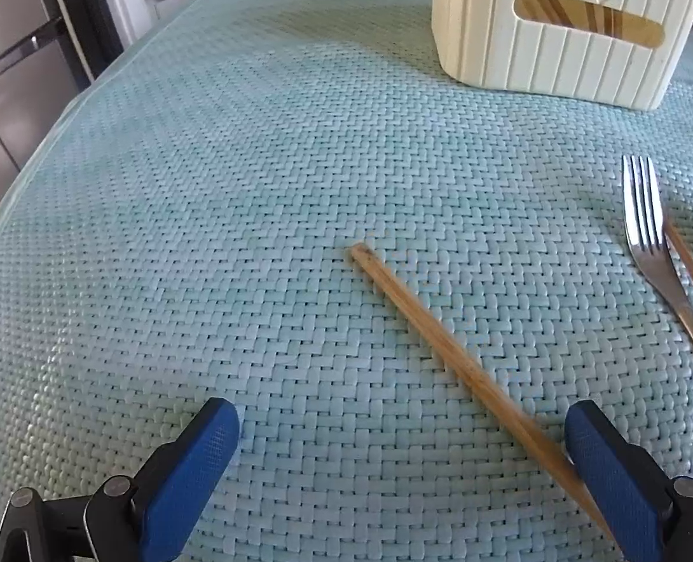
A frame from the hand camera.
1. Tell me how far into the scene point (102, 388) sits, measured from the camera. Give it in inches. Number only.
5.0
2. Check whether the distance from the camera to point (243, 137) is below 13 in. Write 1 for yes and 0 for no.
1
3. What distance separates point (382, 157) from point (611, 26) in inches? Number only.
6.1
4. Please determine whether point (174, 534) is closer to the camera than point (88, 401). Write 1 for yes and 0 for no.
1
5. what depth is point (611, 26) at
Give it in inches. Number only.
5.8
